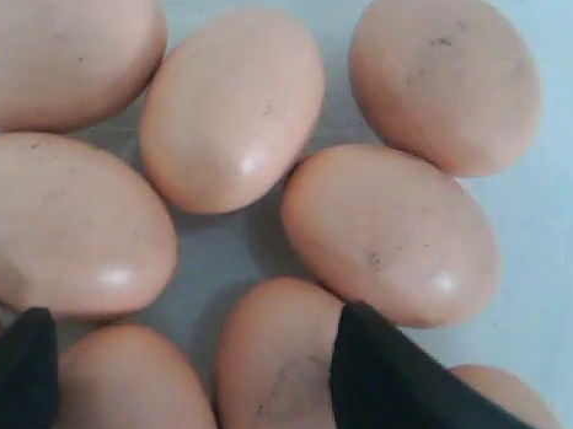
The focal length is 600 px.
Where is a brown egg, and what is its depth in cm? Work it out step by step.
Position in the image: (444, 79)
Edge pixels: (411, 151), (484, 1)
Size in pixels = √((484 - 411)² + (151 - 1)²) = 167 px
Actual size ≈ 4.0 cm
Distance = focal length · actual size / size in pixels = 600 · 4.0 / 167 = 14.4 cm
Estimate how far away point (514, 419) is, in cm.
8.2
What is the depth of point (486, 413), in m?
0.083
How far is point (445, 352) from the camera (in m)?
0.172
